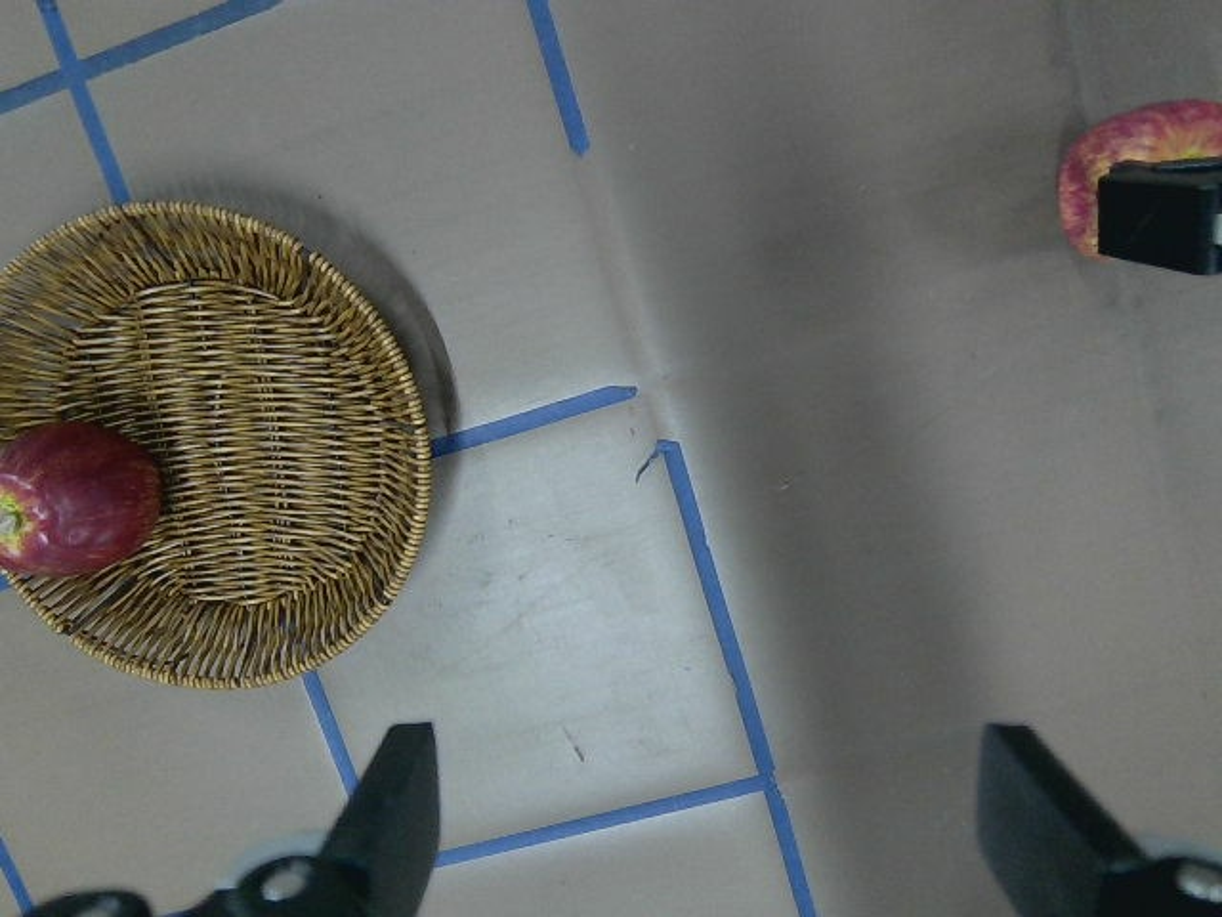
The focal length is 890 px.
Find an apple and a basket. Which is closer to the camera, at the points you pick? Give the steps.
Apple: at (1159, 132), depth ≈ 36.7 cm
Basket: at (180, 325), depth ≈ 47.2 cm
Comparison: 36.7 < 47.2
Closer: apple
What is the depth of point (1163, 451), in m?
0.46
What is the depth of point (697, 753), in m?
0.51
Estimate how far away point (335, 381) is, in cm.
47.2
